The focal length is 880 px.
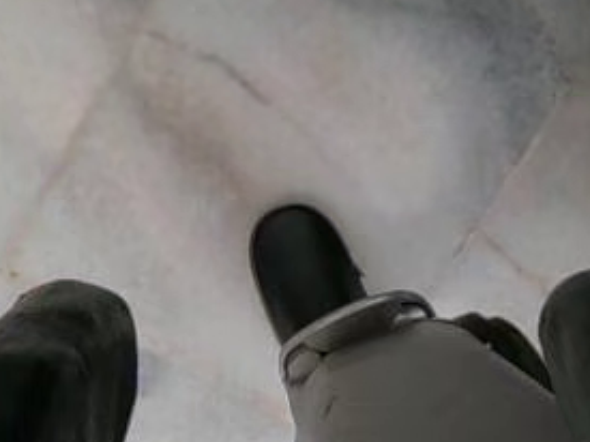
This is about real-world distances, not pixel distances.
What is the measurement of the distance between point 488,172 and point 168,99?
0.236m

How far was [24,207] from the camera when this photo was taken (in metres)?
0.622

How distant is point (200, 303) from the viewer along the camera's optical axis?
2.079 feet

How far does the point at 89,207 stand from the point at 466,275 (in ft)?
0.917

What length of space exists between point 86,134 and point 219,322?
0.165 metres

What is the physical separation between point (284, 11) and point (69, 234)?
0.220 m

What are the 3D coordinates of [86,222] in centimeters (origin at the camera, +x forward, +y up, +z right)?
(62.5, -0.2, -14.9)

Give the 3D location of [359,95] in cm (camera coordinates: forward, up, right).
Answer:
(62.7, 8.8, 4.6)

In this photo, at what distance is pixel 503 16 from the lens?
627mm

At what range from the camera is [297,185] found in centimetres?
63.1

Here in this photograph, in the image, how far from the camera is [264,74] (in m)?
0.623

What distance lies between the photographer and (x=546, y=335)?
4.18 inches

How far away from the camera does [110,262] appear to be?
62.8 centimetres

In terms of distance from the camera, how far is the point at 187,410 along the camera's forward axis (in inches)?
25.10

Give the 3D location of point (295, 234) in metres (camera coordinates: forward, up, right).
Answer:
(0.616, -0.011, 0.000)

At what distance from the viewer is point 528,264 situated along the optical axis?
645mm
